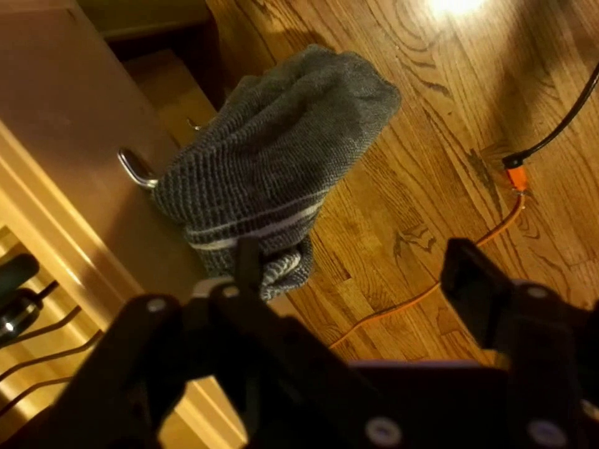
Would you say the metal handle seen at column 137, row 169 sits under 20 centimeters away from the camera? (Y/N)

N

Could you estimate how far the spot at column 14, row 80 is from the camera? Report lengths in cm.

19.9 centimeters

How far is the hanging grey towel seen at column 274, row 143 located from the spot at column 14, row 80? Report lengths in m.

0.154 meters

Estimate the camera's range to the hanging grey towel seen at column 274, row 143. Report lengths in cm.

30.4 centimeters

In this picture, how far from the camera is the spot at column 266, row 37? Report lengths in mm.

967 millimeters

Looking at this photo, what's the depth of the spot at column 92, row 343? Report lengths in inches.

12.1 inches

